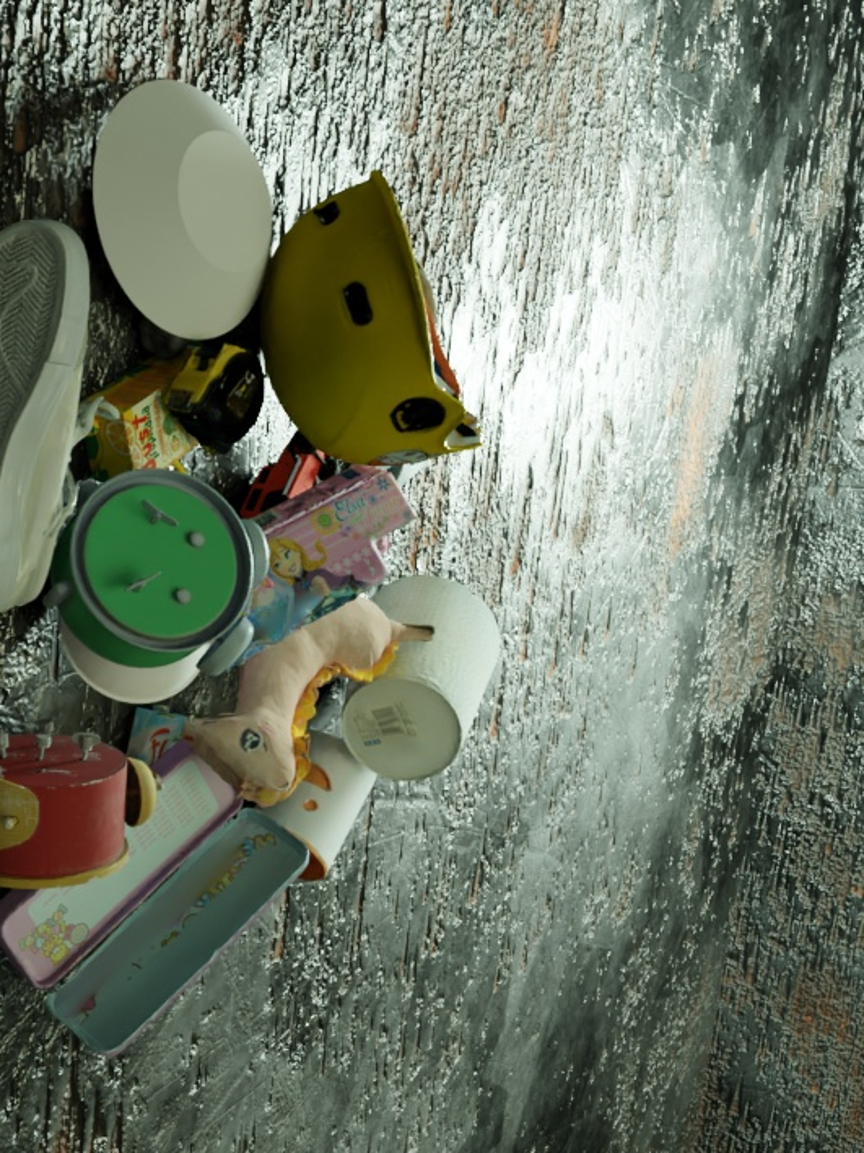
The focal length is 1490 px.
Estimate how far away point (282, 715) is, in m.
1.127
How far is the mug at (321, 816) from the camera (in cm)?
130.7
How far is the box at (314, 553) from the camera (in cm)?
113.0
